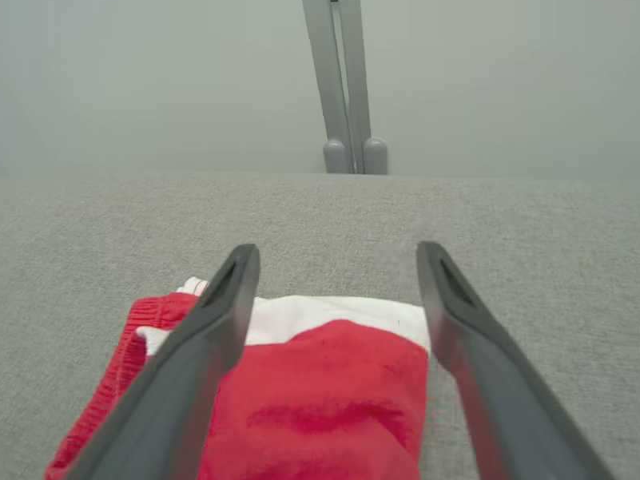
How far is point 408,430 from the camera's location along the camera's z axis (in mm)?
161

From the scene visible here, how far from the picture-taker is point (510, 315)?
221mm

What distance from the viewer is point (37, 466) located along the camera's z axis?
0.657 feet

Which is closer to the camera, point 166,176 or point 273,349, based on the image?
point 273,349

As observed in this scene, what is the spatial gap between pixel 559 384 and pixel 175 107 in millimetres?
715

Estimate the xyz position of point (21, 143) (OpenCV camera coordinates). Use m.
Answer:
(-0.681, -0.220, 0.881)

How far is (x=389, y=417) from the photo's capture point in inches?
6.18

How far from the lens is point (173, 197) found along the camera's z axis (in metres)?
0.38

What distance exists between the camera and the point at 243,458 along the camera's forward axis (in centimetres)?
14.3

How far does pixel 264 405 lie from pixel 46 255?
0.922ft

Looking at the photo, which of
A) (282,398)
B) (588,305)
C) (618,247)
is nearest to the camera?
(282,398)

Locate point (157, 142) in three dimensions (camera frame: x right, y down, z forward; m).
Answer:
(-0.324, -0.193, 0.781)

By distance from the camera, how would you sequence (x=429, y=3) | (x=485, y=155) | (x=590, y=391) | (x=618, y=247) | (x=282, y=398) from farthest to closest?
1. (x=485, y=155)
2. (x=429, y=3)
3. (x=618, y=247)
4. (x=590, y=391)
5. (x=282, y=398)

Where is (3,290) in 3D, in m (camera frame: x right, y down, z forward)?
(-0.249, 0.040, 0.308)

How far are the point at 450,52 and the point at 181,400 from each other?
58.3cm

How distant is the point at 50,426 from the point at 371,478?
182 mm

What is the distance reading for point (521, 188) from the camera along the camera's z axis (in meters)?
0.32

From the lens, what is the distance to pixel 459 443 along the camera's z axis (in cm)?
17.7

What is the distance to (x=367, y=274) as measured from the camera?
259mm

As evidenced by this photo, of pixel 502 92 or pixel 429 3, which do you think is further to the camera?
pixel 502 92

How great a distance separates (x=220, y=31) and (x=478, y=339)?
0.64 metres

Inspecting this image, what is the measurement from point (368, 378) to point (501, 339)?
92mm

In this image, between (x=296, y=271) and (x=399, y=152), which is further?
(x=399, y=152)
